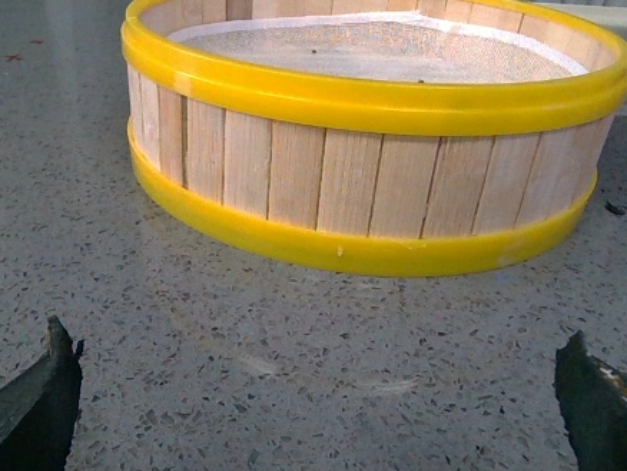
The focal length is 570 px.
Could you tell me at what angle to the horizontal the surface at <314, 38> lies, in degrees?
29°
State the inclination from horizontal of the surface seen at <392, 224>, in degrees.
88°
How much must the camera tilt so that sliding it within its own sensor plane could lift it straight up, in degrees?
31°
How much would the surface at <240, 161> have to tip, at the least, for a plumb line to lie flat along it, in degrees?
1°
